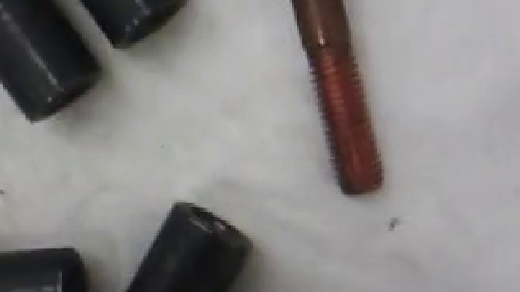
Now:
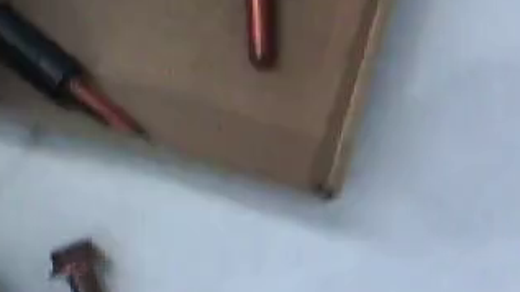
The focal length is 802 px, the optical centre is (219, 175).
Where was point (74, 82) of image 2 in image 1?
out of view
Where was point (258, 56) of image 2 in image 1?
out of view
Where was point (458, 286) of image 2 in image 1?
out of view
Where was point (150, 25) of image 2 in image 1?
out of view
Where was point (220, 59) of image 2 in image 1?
out of view
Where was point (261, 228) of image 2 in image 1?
out of view
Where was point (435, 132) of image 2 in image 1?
out of view
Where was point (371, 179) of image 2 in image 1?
out of view
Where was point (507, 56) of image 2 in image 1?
out of view
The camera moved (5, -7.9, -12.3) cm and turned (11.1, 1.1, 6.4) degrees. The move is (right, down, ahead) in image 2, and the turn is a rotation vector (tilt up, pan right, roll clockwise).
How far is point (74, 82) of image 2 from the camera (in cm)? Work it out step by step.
Same point in image 1: out of view, so can't triangulate
Estimated depth ≈ 28.3 cm
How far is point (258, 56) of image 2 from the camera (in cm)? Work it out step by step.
Same point in image 1: out of view, so can't triangulate
Estimated depth ≈ 28.6 cm
